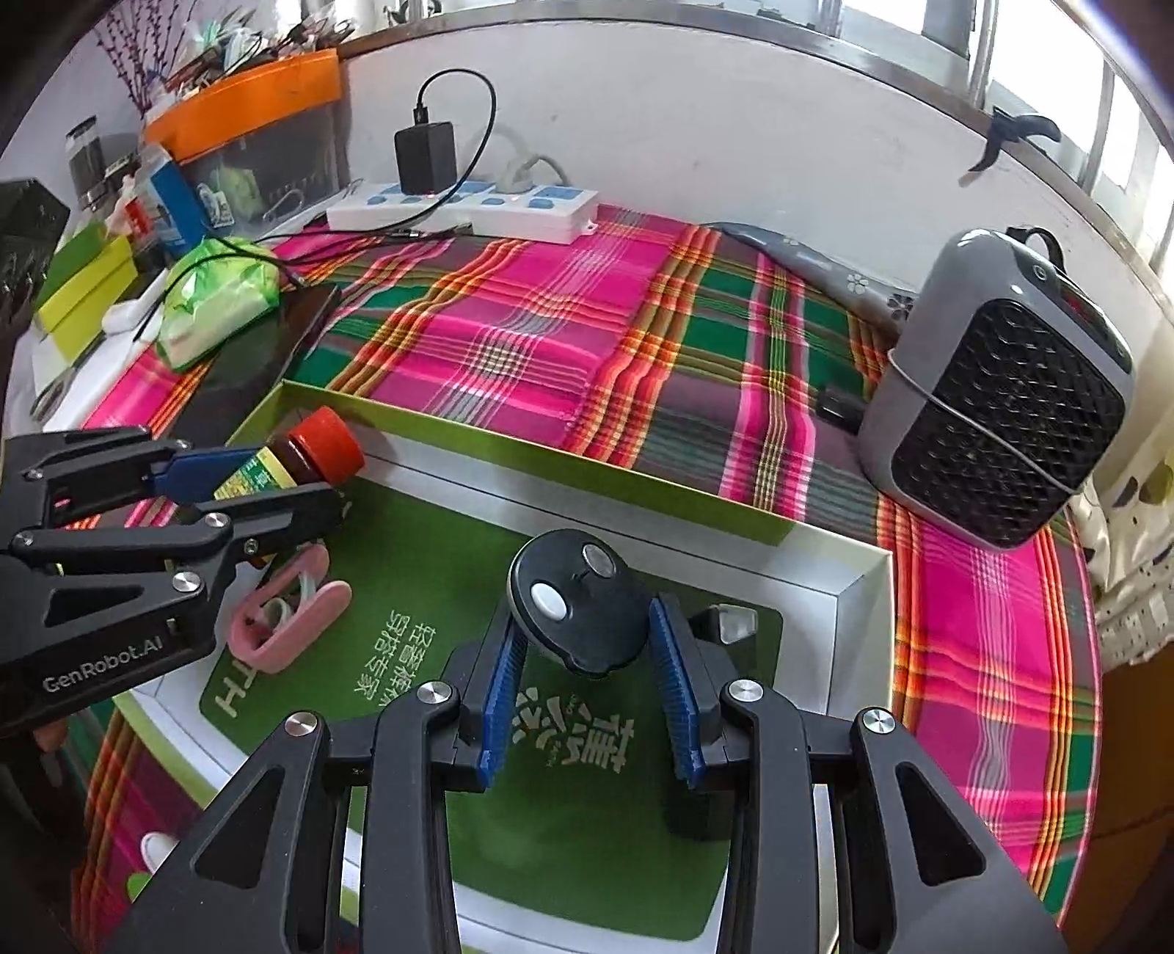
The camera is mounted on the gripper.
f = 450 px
how far is the grey heater from the camera along each axis (x right, y down, z forward)? give three numbers in centimeters.
=> (13.7, -3.9, 11.7)
What is the position of the round black remote expressed in the camera frame? Axes: x right, y down, z forward. Answer in centimeters.
=> (-0.2, 2.5, 10.6)
